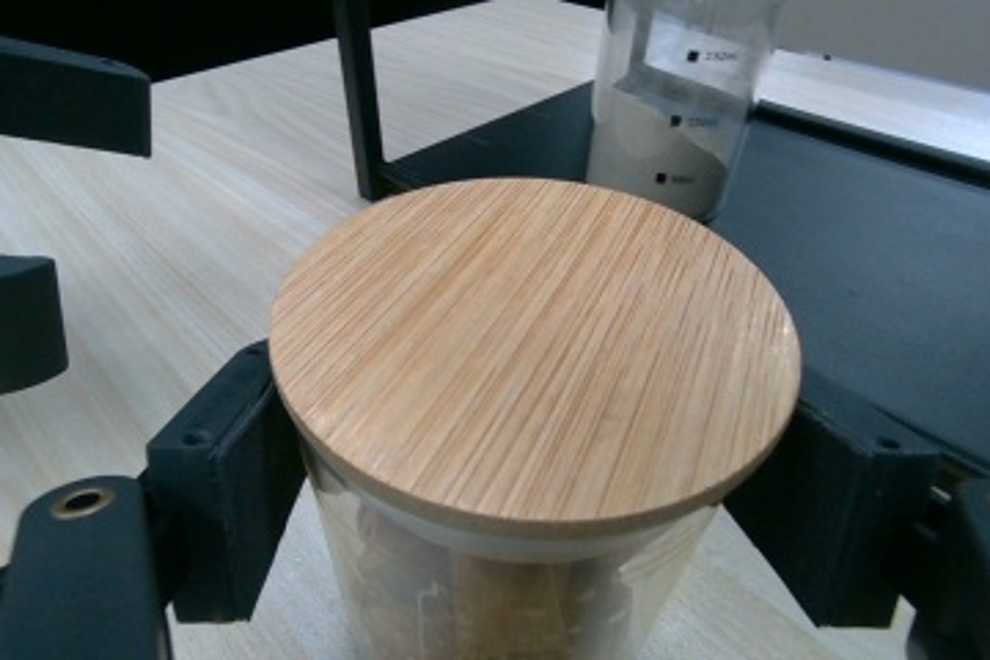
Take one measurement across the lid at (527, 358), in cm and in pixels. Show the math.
Physical size ~ 6.2 cm
Edges: (270, 358), (798, 358)
Size in pixels = 798 - 270 = 528 px
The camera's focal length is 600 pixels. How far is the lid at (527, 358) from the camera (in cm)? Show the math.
Distance = focal length * physical size / size in pixels = 600 * 6.2 / 528 = 7.0 cm
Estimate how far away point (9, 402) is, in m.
0.201
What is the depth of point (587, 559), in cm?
6.0
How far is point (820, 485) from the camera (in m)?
0.071
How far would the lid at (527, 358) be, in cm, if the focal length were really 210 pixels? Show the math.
Distance = focal length * physical size / size in pixels = 210 * 6.2 / 528 = 2.5 cm
